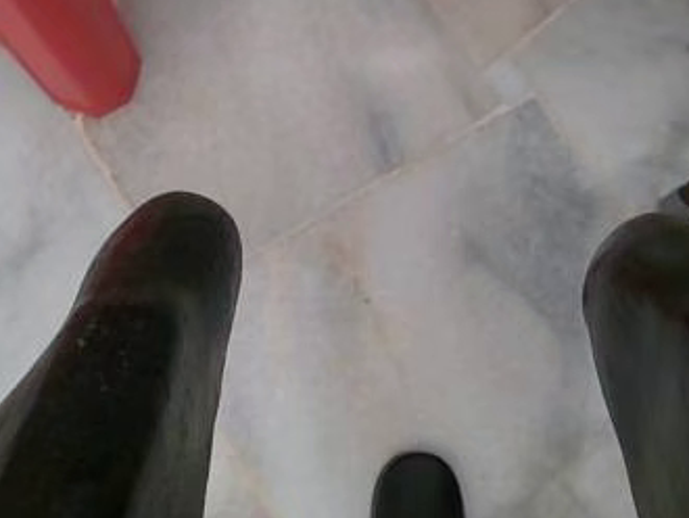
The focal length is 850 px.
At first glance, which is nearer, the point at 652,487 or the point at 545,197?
the point at 652,487

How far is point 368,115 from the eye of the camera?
70.2 cm

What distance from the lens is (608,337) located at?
0.098 metres

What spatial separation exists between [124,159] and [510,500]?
0.410 meters

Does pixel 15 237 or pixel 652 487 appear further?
pixel 15 237

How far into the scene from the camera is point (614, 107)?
706 millimetres

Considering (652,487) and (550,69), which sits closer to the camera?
(652,487)

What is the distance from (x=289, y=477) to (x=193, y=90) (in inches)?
12.73

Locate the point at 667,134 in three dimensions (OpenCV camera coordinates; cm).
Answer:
(27.2, -10.5, 70.2)

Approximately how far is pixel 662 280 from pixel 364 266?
1.954ft

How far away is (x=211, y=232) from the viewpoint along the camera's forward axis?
9.7cm

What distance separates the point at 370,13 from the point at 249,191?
0.617 feet

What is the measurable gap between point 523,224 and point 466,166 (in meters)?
0.067

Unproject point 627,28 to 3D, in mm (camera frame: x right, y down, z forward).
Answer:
(245, -201, 718)

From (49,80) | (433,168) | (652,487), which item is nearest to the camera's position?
(652,487)

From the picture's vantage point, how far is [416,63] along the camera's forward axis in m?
0.711

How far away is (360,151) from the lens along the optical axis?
69.6cm

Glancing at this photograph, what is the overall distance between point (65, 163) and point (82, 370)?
66.5cm

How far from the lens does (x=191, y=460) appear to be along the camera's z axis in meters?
0.077

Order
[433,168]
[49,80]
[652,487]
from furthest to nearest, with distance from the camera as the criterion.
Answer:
[433,168]
[49,80]
[652,487]

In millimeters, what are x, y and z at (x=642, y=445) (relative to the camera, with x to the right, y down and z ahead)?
(32, 20, 91)

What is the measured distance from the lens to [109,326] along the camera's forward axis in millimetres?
71

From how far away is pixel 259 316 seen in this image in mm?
673
